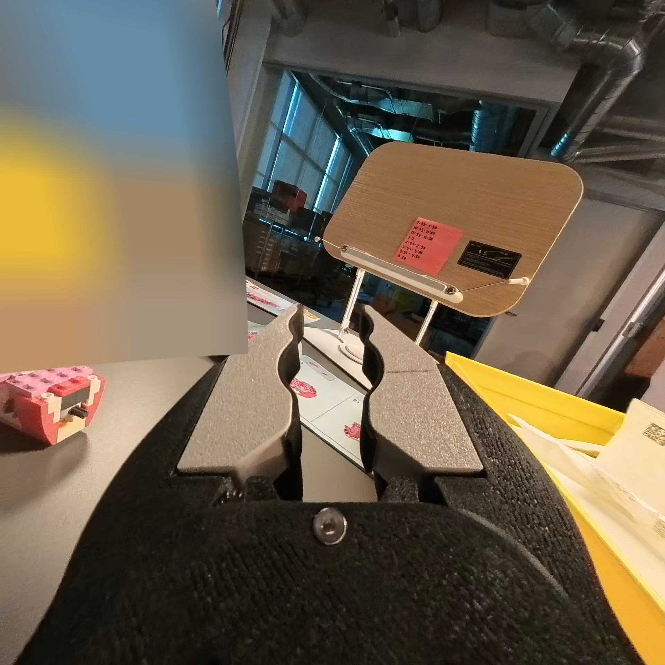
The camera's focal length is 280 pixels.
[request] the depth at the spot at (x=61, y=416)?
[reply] About 0.16 m.
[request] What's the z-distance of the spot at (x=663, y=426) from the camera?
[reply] About 0.18 m.
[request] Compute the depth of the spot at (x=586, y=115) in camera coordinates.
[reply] About 2.27 m.
